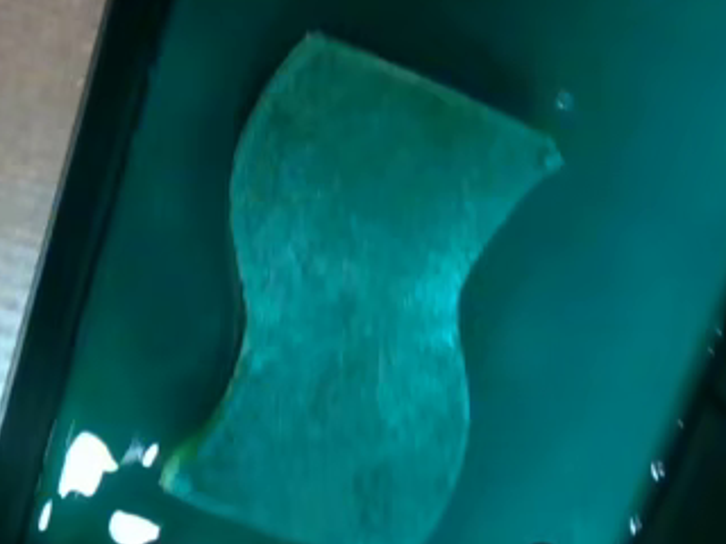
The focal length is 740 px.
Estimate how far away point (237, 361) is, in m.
0.19
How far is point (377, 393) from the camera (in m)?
0.18
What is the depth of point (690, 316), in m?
0.22
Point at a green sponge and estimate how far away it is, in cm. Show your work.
Location: (384, 171)
Edge pixels: (275, 536), (422, 81)
Apparent size = sqrt((422 - 275)**2 + (536 - 81)**2) = 478 px
Actual size ~ 11.3 cm
Depth = focal length * actual size / apparent size = 740 * 11.3 / 478 = 17.5 cm
